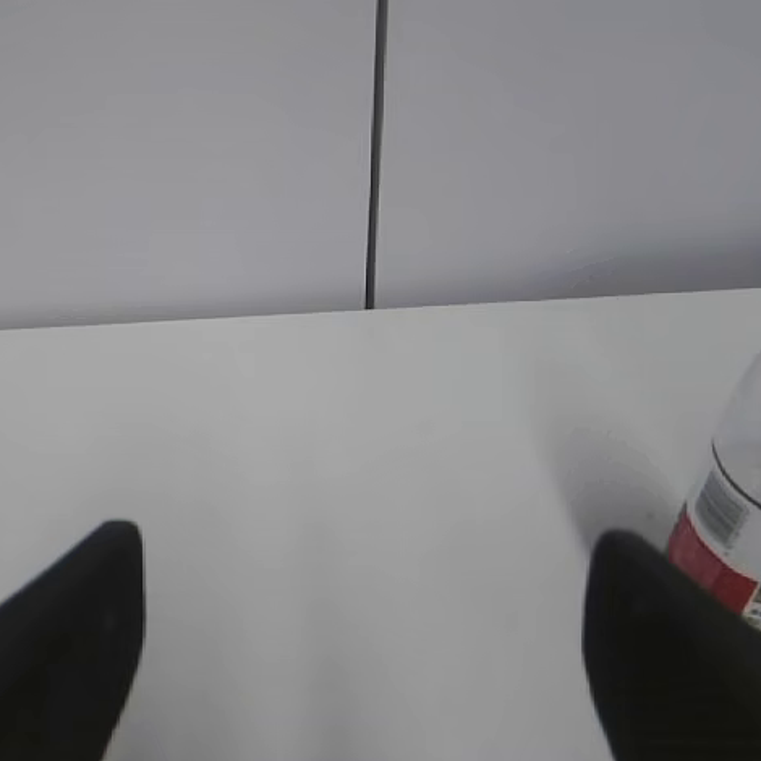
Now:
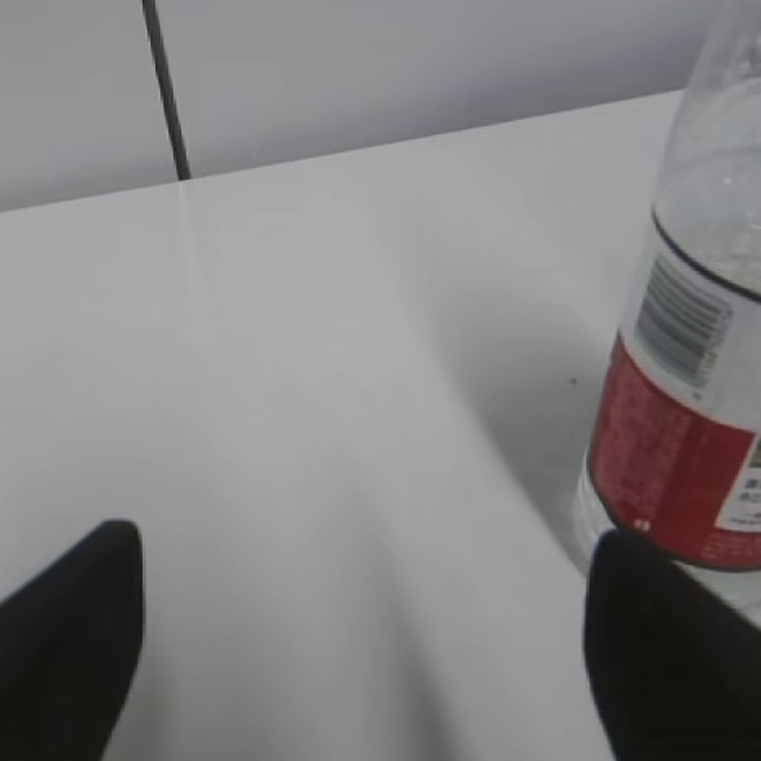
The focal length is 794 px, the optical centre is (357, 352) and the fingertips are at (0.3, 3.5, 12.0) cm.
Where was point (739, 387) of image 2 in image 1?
[750, 554]
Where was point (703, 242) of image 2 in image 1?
[738, 470]
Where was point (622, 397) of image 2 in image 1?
[682, 543]
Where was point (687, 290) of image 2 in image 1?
[726, 494]
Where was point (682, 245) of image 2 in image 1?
[726, 468]
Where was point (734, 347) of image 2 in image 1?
[748, 531]
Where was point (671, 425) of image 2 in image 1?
[710, 567]
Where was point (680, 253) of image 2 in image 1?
[724, 473]
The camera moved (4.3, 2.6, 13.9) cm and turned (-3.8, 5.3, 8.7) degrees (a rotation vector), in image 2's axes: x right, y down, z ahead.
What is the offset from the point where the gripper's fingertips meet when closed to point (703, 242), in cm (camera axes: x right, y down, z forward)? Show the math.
Same point in image 1: (738, 470)
Lens distortion: small
Corrected for the turn = (738, 470) rotated by (3.8, -5.3, -8.7) degrees = (659, 362)
Shift in y = 362 - 242 = 120 px
Pixels from centre = 362 - 352 = 10 px
Depth = (focal length · move down - pixels from centre · move ahead) / shift = (794 · 2.6 - 10 · 13.9) / 120 = (2064.4 - 139) / 120 = 1925.4 / 120 = 16.0 cm
Right of the camera = (x - centre x) · depth / focal length = (703 - 357) · 16.0 / 794 = 7.0 cm
Down from the camera = (y - centre y) · depth / focal length = (242 - 352) · 16.0 / 794 = -2.2 cm
From the fingertips = (right, down, depth) - fingertips = (7.0, -2.2, 16.0) - (0.3, 3.5, 12.0) = (6.7, -5.7, 4.0) cm
Is that point where the fingertips would close? no
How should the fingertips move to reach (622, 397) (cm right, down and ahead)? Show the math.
Same point in image 1: (682, 543)
Lens distortion: small
Corrected for the turn = (682, 543) rotated by (3.8, -5.3, -8.7) degrees = (616, 439)
Shift in y = 439 - 397 = 42 px
Pixels from centre = 439 - 352 = 87 px
Depth = (focal length · move down - pixels from centre · move ahead) / shift = (794 · 2.6 - 87 · 13.9) / 42 = (2064.4 - 1209.3) / 42 = 855.1 / 42 = 20.4 cm
Right of the camera = (x - centre x) · depth / focal length = (622 - 357) · 20.4 / 794 = 6.8 cm
Down from the camera = (y - centre y) · depth / focal length = (397 - 352) · 20.4 / 794 = 1.2 cm
From the fingertips = (right, down, depth) - fingertips = (6.8, 1.2, 20.4) - (0.3, 3.5, 12.0) = (6.5, -2.3, 8.4) cm
Is that point where the fingertips would close? no
